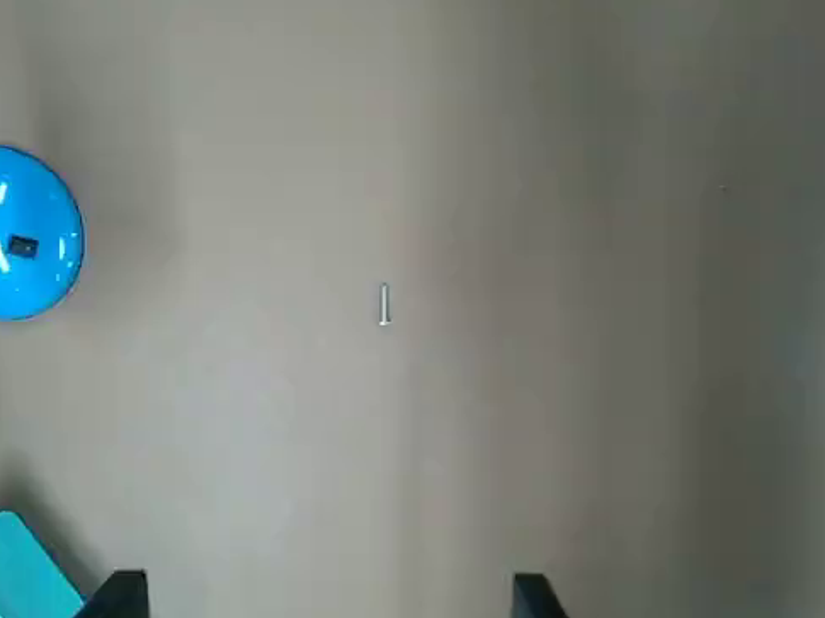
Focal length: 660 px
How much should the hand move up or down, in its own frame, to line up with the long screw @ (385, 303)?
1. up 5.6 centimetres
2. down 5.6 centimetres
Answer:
1
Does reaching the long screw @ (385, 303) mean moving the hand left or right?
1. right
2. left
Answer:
1
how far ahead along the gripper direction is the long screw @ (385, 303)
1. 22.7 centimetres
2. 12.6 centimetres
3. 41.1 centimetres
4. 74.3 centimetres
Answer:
3
